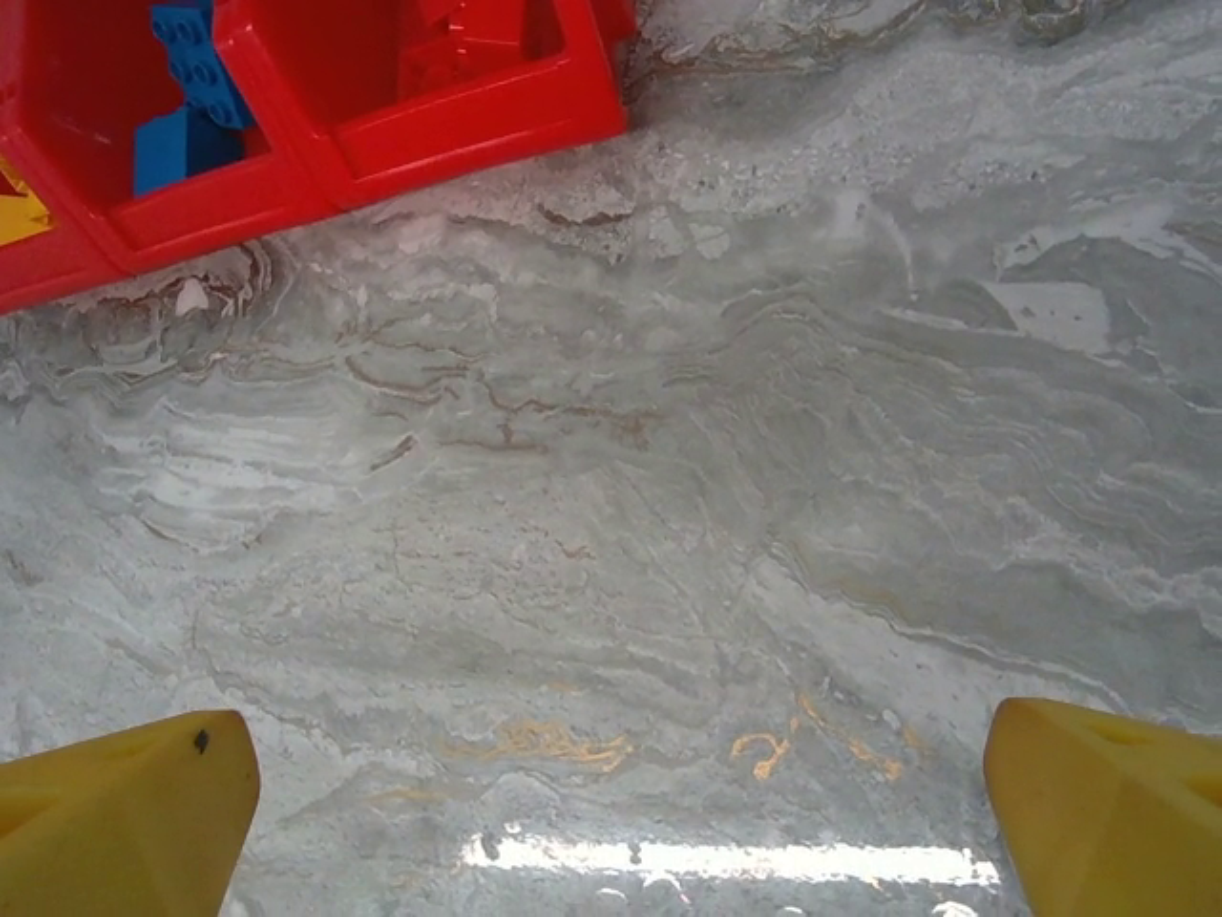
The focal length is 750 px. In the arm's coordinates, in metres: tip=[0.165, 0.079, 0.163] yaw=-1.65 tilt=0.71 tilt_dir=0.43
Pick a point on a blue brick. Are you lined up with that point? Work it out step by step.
Blue brick: pixel (180, 144)
Going straight down, the gripper lands at: (807, 644)
Offset right in the image ≈ -0.248 m
Offset up in the image ≈ 0.210 m
Image right, in the arm's axes = (cos(yaw), sin(yaw)) = (cos(-1.65), sin(-1.65)) = (-0.079, -0.997)
Image up, in the arm's axes = (-sin(yaw), cos(yaw)) = (0.997, -0.079)
Move = offset right × image right + offset up × image up = -0.248 × (-0.079, -0.997) + 0.210 × (0.997, -0.079) = (0.229, 0.231) m
New position = tip + move = (0.165, 0.079) + (0.229, 0.231) = (0.394, 0.310) m
Distance to move = √(0.229² + 0.231²) = 0.325 m
Lined up (within 0.02 m)? 0.325 ≥ 0.02, so no
